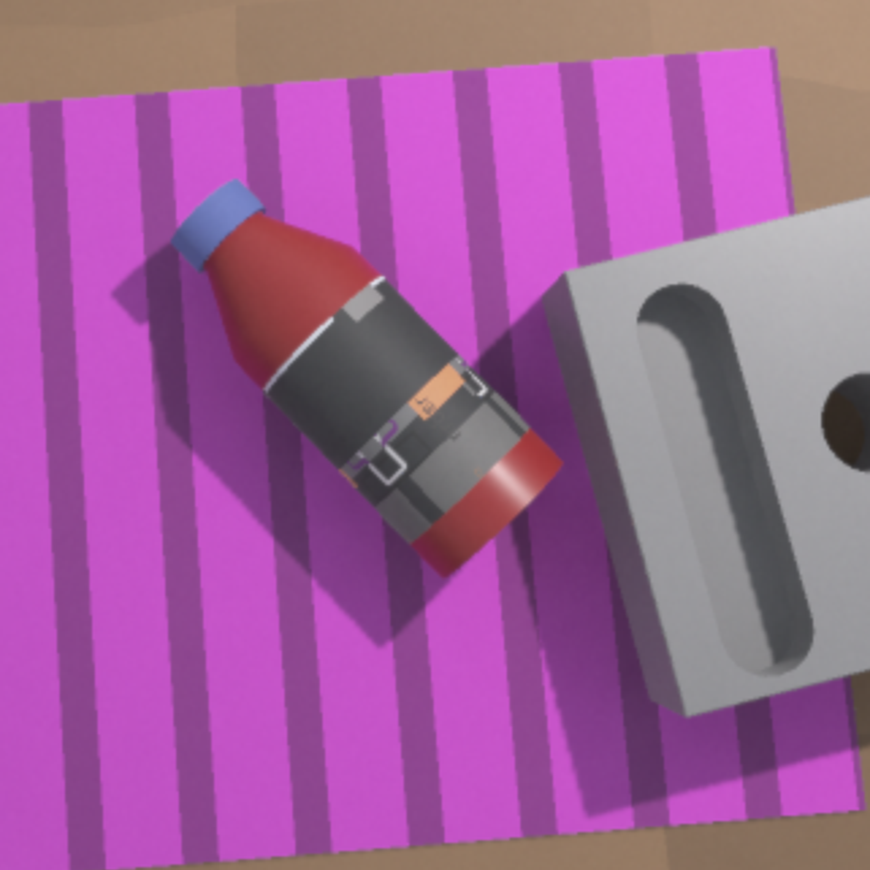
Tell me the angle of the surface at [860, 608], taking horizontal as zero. 0 deg
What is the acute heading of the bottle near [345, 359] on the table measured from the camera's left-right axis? 46 deg
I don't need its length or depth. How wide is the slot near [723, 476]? 2.8 centimeters
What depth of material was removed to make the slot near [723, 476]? 2.0 centimeters
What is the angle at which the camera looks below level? 84 deg
